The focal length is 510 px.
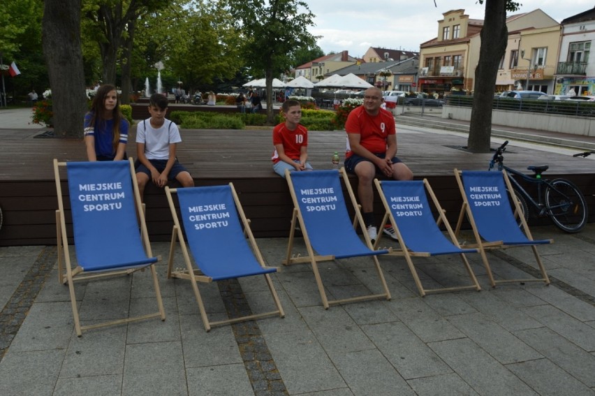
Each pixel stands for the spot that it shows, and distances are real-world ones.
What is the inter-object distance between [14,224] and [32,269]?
86cm

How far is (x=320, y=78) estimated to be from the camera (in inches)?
2761

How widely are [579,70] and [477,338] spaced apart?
4965 centimetres

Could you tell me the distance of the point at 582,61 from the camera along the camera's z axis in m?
45.2

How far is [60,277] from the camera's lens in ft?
14.9

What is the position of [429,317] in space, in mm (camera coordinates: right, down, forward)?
(1107, 1004, 4289)

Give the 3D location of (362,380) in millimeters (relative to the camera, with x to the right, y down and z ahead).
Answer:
(416, 1174, 3287)

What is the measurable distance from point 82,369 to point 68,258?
1.04 m

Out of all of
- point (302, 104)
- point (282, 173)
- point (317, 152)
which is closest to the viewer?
point (282, 173)

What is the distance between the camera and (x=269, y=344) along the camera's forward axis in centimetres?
372

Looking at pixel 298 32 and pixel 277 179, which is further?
pixel 298 32

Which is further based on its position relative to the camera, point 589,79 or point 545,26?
point 545,26

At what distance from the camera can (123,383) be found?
311cm

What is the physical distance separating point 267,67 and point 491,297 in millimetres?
20871

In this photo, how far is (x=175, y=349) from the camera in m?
3.57

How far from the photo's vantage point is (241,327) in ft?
13.1

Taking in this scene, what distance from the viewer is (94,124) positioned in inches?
213

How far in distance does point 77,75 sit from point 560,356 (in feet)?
31.5

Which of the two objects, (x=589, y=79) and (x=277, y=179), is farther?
(x=589, y=79)

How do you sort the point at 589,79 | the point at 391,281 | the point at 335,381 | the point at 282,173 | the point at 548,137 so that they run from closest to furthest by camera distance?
the point at 335,381 < the point at 391,281 < the point at 282,173 < the point at 548,137 < the point at 589,79

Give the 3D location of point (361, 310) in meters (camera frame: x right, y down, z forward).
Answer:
(0.55, 0.97, 4.39)

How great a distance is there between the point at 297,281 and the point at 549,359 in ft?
7.48

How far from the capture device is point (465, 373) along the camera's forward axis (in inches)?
135
